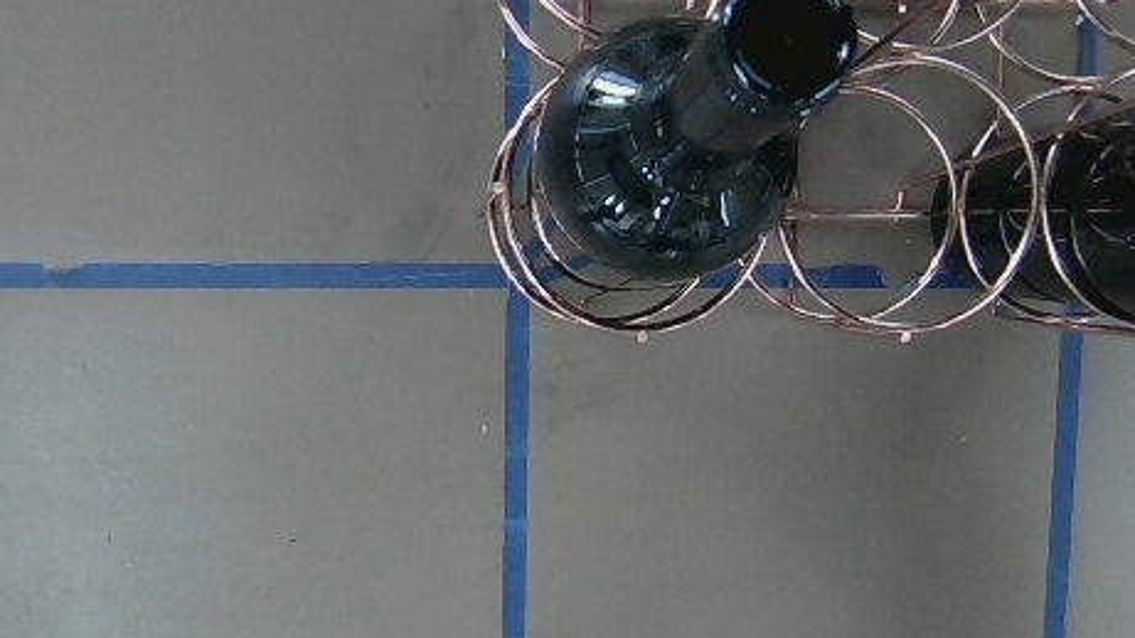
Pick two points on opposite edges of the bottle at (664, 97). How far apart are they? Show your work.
Real size ≈ 6.3 cm
Edge pixels: (580, 57), (795, 161)
Apparent size = √((795 - 580)² + (161 - 57)²) = 239 px
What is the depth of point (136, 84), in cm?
44.5
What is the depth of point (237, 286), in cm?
45.6
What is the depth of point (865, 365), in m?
0.478
